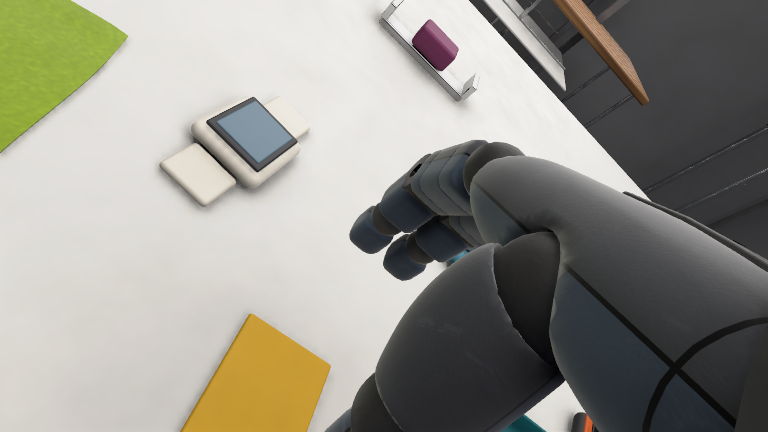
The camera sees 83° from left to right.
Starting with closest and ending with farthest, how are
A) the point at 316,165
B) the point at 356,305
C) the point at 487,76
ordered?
the point at 356,305
the point at 316,165
the point at 487,76

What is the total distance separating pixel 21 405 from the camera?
0.15 metres

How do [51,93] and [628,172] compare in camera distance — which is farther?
[628,172]

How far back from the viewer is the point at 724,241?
0.06m

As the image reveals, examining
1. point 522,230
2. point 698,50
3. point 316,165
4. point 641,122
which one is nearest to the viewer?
point 522,230

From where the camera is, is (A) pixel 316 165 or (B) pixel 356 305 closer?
(B) pixel 356 305

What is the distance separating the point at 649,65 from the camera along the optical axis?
2241 millimetres

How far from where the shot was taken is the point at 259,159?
0.823 feet

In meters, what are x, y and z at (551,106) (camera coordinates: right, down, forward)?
(0.305, -0.199, 0.790)

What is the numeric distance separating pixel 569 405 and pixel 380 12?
449mm

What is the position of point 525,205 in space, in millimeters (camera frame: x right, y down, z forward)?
(27, -2, 83)

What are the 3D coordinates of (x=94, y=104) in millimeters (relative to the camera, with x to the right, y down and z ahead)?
(-147, -56, 220)

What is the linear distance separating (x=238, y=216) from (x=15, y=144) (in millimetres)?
100

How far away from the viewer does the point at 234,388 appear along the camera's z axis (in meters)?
0.19

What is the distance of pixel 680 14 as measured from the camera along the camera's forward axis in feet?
6.80

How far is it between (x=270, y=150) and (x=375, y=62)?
0.22 meters

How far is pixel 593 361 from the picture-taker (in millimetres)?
55

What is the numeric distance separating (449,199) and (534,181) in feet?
0.15

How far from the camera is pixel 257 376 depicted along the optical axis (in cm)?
20.2

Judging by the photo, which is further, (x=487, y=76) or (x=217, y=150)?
(x=487, y=76)

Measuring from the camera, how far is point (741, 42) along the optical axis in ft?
6.82

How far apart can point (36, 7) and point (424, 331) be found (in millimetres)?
271

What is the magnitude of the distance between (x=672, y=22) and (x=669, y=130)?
58.9 cm
